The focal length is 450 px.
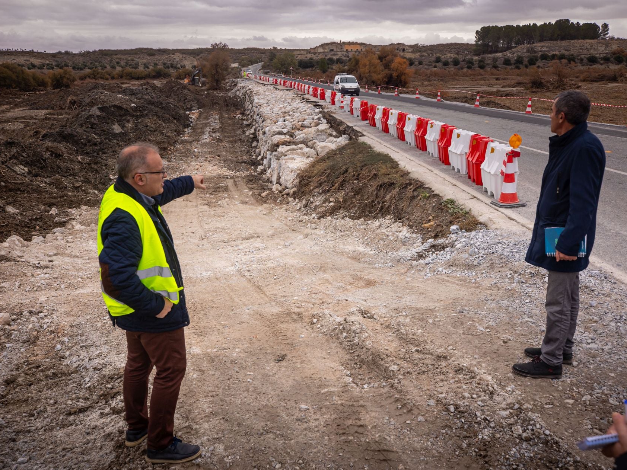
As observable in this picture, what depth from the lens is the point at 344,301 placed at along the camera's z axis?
17.3 ft

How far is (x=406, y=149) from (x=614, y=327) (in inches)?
348

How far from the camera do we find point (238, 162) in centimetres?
1635

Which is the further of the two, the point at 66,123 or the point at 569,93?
the point at 66,123

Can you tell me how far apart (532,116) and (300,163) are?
13145 millimetres

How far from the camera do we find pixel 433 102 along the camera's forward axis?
2796cm

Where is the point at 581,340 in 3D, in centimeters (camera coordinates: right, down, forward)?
(234, 92, 385)

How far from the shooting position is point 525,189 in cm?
820

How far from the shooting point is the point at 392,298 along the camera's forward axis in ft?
17.1

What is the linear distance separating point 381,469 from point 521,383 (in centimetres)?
135

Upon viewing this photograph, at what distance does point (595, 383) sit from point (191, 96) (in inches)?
1473

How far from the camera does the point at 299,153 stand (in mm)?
13350

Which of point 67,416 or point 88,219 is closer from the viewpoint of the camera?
point 67,416

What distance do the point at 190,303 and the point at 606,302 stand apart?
15.6 feet

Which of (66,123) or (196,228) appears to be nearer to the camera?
(196,228)

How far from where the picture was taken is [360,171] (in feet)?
33.7

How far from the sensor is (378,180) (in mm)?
9281

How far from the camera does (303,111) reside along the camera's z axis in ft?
66.5

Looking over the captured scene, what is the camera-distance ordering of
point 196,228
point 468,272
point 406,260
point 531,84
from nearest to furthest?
point 468,272
point 406,260
point 196,228
point 531,84

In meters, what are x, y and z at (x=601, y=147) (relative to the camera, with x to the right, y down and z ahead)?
(2.01, -0.61, 3.08)

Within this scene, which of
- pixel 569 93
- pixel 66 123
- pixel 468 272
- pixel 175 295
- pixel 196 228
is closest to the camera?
pixel 175 295

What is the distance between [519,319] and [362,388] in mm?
1798

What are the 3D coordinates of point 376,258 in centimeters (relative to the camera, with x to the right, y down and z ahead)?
(100, 37, 706)
